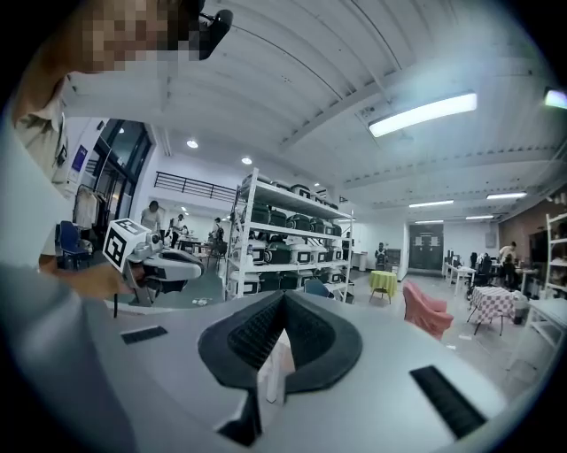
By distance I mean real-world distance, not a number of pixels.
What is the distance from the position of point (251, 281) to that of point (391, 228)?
222.50 inches

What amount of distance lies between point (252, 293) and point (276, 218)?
37.71 inches

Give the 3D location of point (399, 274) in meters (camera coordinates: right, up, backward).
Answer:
(4.319, -1.912, -3.998)

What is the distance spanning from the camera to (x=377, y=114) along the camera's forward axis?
1.169 meters

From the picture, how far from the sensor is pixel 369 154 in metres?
1.990

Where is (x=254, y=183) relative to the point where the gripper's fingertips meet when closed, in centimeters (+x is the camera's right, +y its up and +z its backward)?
(-29.9, 46.2, -116.9)

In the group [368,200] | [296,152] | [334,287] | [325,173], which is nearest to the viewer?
[334,287]

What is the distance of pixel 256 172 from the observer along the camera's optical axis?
4.227ft

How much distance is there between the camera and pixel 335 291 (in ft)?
7.771

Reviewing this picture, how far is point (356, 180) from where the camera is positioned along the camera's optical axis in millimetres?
2929

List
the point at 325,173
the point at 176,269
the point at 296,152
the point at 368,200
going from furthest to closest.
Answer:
1. the point at 368,200
2. the point at 325,173
3. the point at 296,152
4. the point at 176,269

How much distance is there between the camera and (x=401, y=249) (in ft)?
13.491

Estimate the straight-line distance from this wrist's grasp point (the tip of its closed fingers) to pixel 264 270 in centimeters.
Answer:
128.2

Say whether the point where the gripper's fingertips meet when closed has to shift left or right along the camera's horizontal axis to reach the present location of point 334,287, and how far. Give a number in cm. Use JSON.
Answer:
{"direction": "right", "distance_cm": 82.6}

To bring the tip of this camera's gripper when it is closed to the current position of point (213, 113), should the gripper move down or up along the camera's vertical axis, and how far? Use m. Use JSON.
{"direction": "up", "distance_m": 1.627}

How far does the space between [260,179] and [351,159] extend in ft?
6.046

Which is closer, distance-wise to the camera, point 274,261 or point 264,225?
point 264,225

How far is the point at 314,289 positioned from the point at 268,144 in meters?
2.353

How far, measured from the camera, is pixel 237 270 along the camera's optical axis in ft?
4.785

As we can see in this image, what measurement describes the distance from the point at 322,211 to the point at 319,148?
3.679 ft

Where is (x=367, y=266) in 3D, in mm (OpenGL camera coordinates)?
(3496, -1810, -5062)

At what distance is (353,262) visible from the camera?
5477 mm

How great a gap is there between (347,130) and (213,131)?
2087 millimetres

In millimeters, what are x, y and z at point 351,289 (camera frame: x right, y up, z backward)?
(1739, -1730, -3123)

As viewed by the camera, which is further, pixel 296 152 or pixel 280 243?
pixel 296 152

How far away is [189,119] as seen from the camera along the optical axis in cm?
143.9

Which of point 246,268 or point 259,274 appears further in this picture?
point 259,274
